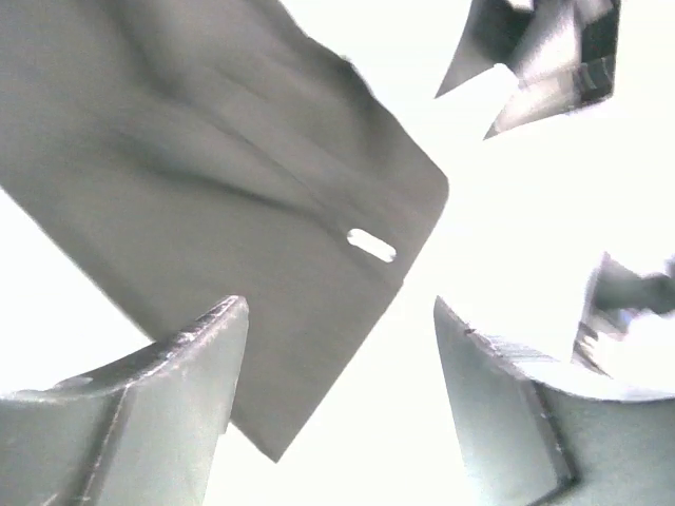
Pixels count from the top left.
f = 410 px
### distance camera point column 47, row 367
0.195 m

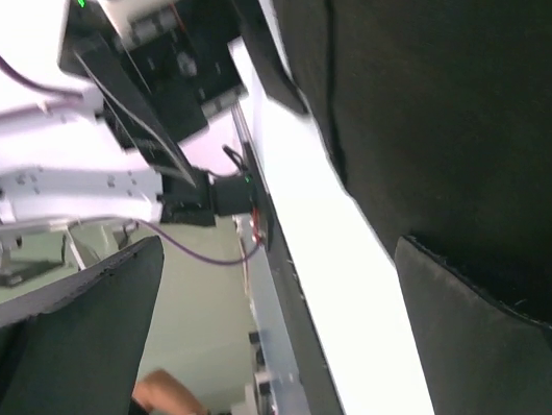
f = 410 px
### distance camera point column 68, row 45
0.334 m

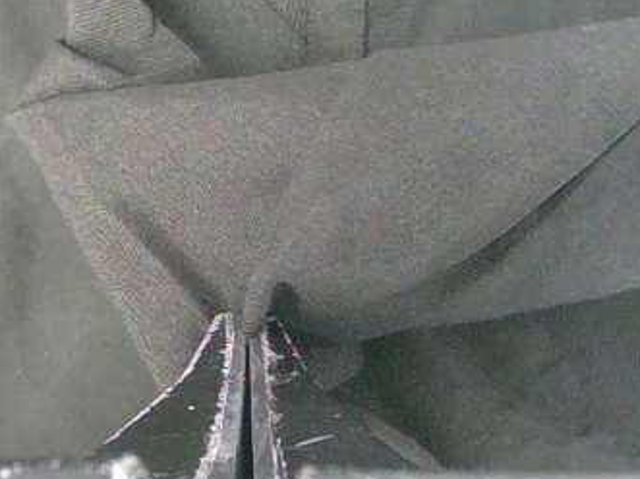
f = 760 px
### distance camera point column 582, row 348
0.204 m

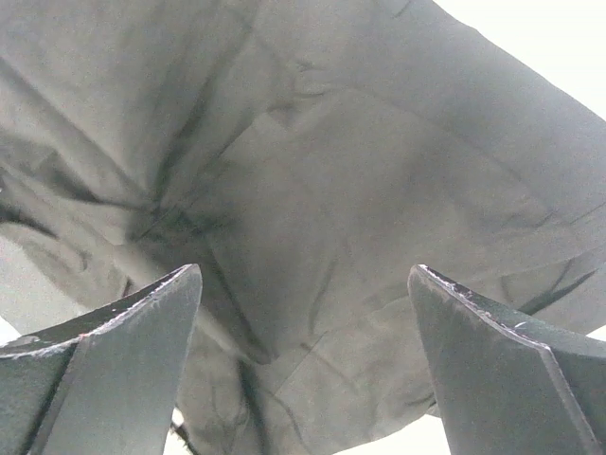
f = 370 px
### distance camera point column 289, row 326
0.337 m

